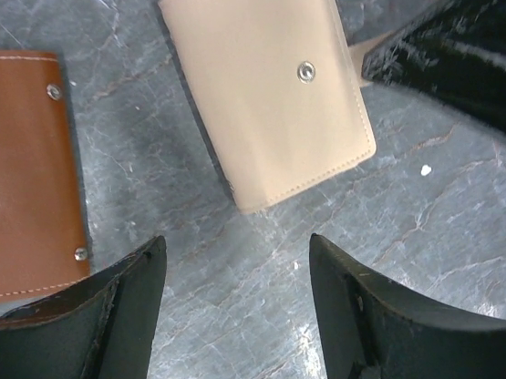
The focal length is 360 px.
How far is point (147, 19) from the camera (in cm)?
16.1
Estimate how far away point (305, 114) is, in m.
0.170
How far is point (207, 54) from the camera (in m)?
0.156
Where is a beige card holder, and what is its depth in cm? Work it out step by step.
Pixel: (263, 51)
Edge pixels: (197, 106), (349, 50)
Apparent size = √((349 − 197)² + (106 − 50)²) = 162 px
Physical size ≈ 7.8 cm
Depth = focal length × physical size / apparent size = 360 × 7.8 / 162 = 17.3 cm
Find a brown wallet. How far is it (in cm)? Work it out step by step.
Pixel: (15, 240)
Edge pixels: (16, 51), (16, 299)
Apparent size = 299 − 51 = 248 px
Physical size ≈ 10.4 cm
Depth = focal length × physical size / apparent size = 360 × 10.4 / 248 = 15.1 cm
